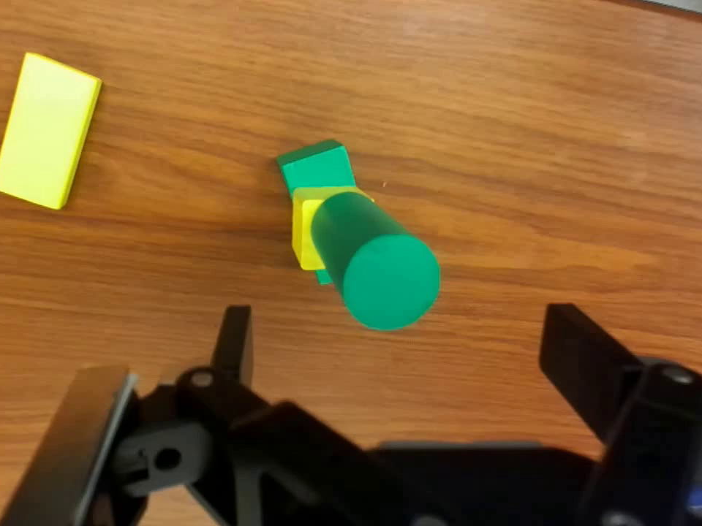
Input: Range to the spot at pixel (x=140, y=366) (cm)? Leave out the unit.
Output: 27.2
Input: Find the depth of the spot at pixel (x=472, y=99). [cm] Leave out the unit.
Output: 26.2
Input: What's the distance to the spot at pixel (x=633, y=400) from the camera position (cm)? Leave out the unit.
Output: 10.5
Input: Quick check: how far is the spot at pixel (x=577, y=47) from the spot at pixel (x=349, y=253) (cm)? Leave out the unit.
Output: 18.9
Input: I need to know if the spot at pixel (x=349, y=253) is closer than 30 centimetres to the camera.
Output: yes
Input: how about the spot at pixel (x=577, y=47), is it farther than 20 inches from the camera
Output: no
